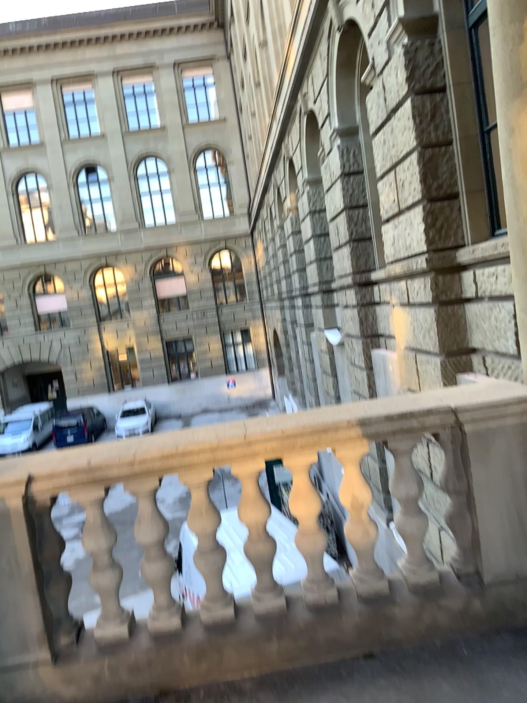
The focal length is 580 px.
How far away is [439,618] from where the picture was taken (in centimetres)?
248

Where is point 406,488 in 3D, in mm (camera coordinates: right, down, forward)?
(629, 633, 2555)

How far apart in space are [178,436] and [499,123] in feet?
6.25

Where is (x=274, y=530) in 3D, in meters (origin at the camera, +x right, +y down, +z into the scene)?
(0.05, 0.81, 2.54)

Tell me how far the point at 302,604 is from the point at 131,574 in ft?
2.46

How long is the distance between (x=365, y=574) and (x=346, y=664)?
1.19 feet

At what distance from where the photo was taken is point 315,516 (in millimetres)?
2510

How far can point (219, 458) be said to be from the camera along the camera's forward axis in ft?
7.89

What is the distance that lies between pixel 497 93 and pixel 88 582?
9.02 ft

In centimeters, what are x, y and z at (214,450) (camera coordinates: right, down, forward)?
(-20, 44, 239)

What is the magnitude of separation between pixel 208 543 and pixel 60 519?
2.08 ft

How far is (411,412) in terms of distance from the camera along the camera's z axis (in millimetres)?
2428

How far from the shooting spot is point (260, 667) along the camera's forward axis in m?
2.42

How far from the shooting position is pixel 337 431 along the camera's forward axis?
2.42 meters

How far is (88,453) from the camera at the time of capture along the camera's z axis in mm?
2457

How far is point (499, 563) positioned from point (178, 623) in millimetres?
1397

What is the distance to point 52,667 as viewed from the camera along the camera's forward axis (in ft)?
7.87

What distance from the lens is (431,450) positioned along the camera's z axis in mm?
2553
